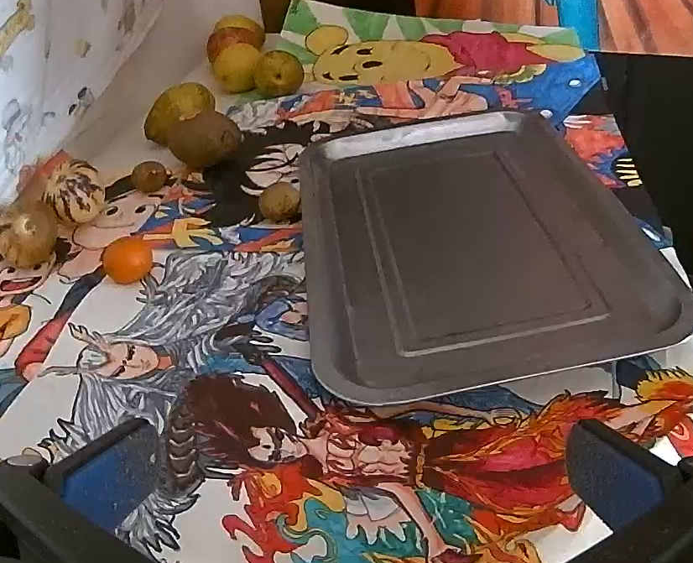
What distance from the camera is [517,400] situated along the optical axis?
0.933 ft

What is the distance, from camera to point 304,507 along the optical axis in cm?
24.8

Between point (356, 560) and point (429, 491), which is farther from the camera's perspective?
point (429, 491)

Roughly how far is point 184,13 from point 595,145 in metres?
0.52

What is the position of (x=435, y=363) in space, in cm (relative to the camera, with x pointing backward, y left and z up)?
(-30.9, -4.4, -4.1)

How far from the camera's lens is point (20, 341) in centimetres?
35.8

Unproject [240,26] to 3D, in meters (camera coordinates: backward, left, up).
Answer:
(-0.736, 0.135, 0.320)

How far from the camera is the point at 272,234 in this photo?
424 millimetres

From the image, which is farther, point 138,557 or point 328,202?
point 328,202

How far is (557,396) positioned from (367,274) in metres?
0.14

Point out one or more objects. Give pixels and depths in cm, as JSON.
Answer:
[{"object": "tray", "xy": [491, 247], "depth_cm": 38.4}]

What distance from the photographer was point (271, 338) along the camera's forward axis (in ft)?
1.08

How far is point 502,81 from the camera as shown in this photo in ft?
1.79

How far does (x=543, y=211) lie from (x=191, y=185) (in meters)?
0.28

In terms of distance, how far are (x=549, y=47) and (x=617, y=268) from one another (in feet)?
1.44

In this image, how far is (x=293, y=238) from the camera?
0.42 meters

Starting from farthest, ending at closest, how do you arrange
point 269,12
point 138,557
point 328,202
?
point 269,12 > point 328,202 > point 138,557

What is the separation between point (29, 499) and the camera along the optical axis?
73 mm
